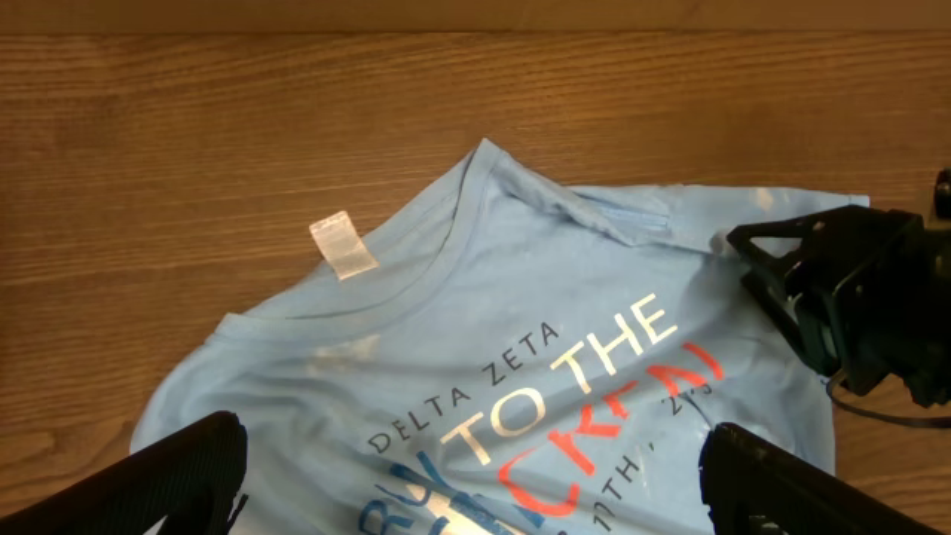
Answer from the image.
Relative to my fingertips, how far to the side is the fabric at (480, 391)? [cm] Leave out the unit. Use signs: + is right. +0.3
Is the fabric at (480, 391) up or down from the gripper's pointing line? down
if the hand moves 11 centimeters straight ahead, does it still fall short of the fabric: yes
